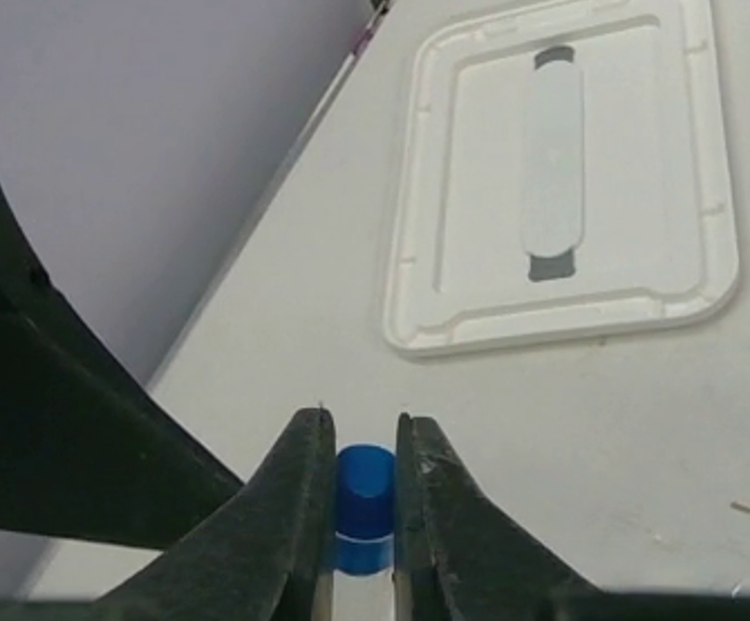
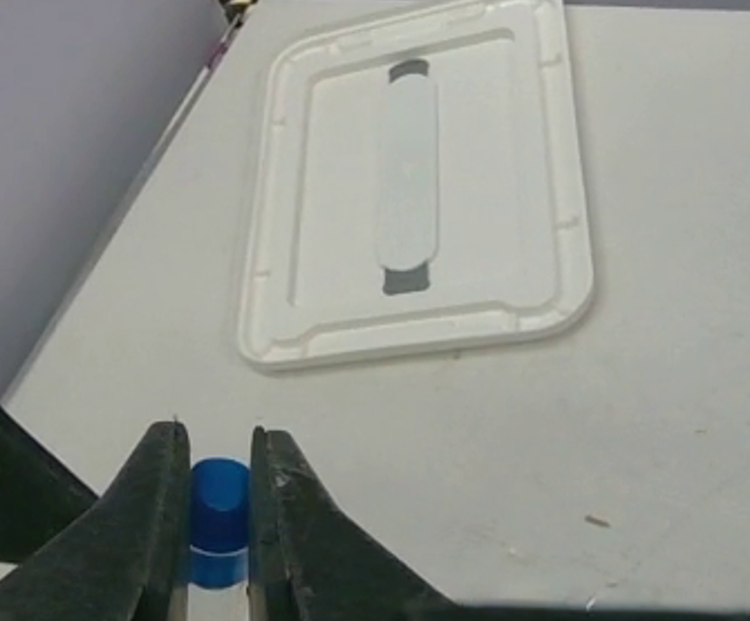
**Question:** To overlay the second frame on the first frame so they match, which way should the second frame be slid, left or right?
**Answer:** right

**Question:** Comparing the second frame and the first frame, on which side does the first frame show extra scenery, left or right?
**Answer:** left

